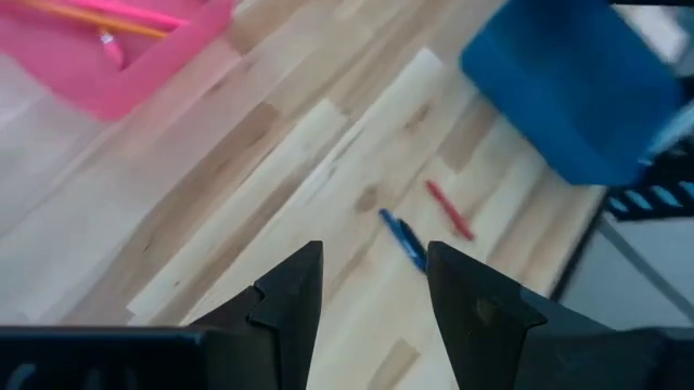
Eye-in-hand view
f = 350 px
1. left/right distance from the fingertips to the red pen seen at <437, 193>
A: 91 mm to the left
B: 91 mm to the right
B
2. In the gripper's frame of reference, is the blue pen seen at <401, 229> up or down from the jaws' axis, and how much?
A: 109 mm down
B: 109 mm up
A
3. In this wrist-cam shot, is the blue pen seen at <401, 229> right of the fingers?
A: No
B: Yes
B
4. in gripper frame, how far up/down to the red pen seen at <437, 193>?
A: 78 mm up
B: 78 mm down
B
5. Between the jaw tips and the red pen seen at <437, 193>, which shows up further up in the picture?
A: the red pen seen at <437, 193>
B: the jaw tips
A
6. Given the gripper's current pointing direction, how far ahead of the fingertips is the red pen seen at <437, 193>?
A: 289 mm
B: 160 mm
A
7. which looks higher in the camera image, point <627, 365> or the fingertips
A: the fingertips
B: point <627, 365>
A
